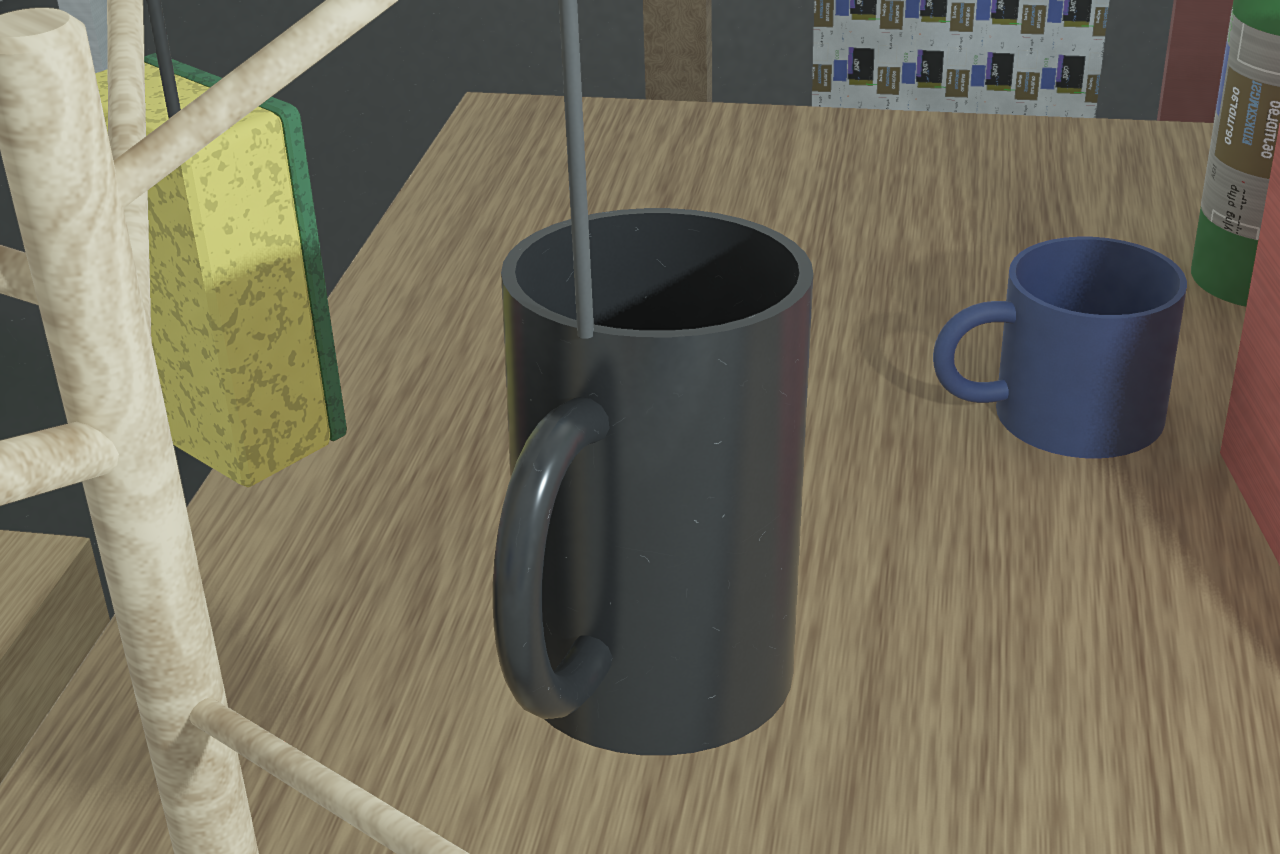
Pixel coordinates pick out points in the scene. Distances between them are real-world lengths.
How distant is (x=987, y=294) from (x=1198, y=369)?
0.410ft

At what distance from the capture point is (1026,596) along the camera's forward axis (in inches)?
29.11

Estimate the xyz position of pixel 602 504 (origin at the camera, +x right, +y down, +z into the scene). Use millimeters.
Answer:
(-8, 16, 373)

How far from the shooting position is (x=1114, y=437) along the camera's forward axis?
818 mm

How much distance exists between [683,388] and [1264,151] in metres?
0.633

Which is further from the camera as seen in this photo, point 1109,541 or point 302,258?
point 1109,541

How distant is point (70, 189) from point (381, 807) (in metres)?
0.116

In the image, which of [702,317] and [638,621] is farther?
[702,317]

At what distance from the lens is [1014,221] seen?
103.3cm

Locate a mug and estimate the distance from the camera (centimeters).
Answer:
[653, 479], 36.8 centimeters

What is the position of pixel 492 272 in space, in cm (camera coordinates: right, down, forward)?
(-8.4, -8.8, 99.9)

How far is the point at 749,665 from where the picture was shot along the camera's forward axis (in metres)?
0.401

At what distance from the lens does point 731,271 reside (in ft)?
1.341

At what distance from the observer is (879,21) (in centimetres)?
237.8

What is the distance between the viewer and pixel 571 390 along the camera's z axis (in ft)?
1.191

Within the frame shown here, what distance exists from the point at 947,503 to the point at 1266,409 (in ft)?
0.471

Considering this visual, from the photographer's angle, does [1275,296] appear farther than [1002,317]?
No

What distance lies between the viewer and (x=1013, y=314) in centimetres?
81.4
